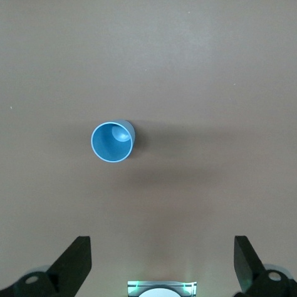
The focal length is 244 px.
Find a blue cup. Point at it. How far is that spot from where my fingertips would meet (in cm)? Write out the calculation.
Where the fingertips would meet: at (163, 241), depth ≈ 16.4 cm
Blue cup: at (112, 142), depth ≈ 54.0 cm
Forward = object depth − fingertip depth = 54.0 − 16.4 = 37.6 cm
Right of the fingertips ≈ -13.7 cm
Down from the fingertips ≈ -7.9 cm
Total distance = √(forward² + right² + down²) = √(37.6² + (-13.7)² + (-7.9)²) = 40.8 cm
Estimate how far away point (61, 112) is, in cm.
53.7
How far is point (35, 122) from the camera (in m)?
0.542
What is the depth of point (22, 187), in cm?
59.1
